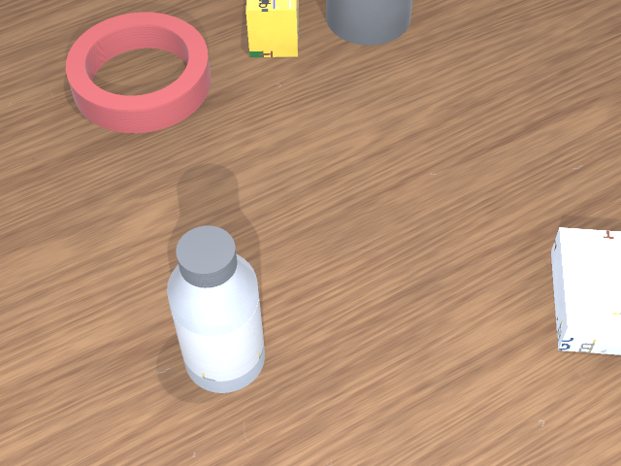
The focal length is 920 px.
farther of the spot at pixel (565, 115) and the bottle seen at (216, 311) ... The spot at pixel (565, 115).
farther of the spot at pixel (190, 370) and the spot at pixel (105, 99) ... The spot at pixel (105, 99).
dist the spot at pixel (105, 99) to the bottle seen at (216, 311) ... 243 millimetres.
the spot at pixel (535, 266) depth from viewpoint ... 594 millimetres.
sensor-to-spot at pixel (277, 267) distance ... 596 millimetres.
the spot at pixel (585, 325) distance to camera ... 535 millimetres.
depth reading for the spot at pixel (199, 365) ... 521 millimetres.
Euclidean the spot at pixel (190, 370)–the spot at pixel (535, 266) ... 230 millimetres.
